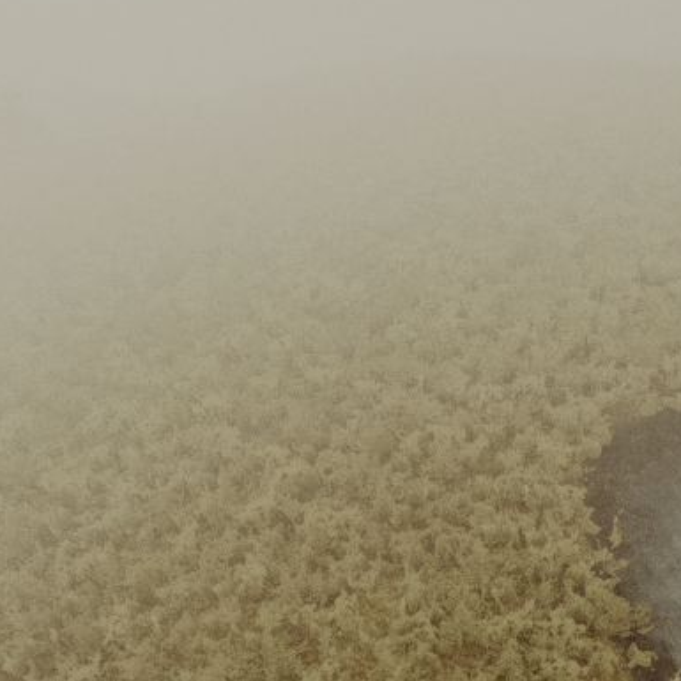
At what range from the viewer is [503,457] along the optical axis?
321 inches

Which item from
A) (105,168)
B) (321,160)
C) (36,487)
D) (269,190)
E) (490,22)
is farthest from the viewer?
(490,22)

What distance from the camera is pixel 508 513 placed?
719cm

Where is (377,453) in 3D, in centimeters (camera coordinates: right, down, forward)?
(57, 171, 822)

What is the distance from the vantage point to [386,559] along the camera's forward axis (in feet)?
23.7

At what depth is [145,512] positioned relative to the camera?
8613 mm

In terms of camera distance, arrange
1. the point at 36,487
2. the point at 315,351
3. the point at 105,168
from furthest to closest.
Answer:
the point at 105,168
the point at 315,351
the point at 36,487

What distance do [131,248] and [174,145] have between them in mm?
11567

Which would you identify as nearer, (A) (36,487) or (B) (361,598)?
(B) (361,598)

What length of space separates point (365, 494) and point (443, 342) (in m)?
3.99

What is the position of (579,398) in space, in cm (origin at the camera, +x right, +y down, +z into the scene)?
(372, 92, 846)

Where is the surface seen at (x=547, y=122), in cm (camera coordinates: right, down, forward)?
(813, -826, 2294)

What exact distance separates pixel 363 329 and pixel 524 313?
3.35 metres

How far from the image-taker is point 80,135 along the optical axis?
32805 mm

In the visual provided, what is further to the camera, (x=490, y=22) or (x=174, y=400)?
(x=490, y=22)

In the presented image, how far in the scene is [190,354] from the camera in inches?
458

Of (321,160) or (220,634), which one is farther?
(321,160)

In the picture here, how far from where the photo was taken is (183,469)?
916cm

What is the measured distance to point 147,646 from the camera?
630cm

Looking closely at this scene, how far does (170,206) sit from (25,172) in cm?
1171

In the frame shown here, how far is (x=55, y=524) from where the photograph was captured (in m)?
8.54

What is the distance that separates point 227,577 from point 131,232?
13.9 meters

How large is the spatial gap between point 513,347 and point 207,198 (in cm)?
1376
